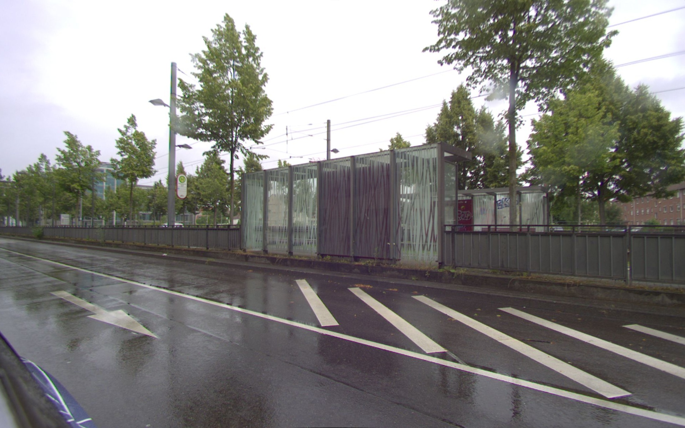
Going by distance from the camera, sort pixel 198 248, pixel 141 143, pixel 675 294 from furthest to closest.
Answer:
pixel 141 143 → pixel 198 248 → pixel 675 294

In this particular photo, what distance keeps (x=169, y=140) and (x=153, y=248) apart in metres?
4.91

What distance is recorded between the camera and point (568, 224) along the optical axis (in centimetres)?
609

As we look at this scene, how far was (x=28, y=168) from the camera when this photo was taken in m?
32.1

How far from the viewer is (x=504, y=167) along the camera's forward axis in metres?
30.3

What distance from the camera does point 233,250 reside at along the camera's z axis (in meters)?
12.6

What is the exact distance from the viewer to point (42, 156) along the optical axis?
108ft

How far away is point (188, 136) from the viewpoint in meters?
12.4

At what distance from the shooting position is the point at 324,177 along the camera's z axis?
9.94 metres

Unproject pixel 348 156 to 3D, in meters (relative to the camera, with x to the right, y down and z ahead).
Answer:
(0.29, -1.43, 9.22)

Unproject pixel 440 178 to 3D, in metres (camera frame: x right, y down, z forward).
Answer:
(2.21, -0.72, 7.60)

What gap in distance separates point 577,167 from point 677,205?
277ft

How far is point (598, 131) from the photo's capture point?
15.4 metres

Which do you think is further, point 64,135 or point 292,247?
point 64,135

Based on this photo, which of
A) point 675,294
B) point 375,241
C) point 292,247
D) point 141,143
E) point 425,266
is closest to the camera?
point 675,294

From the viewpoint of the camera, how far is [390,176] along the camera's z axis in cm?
860

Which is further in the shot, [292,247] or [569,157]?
[569,157]

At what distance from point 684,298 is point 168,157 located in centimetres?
1767

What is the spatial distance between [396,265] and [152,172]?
16.5 meters

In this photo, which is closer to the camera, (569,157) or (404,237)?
(404,237)

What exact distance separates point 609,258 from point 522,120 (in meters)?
2.90

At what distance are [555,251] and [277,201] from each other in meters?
7.49

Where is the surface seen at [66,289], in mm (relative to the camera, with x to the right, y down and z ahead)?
(-6099, 1679, 8026)
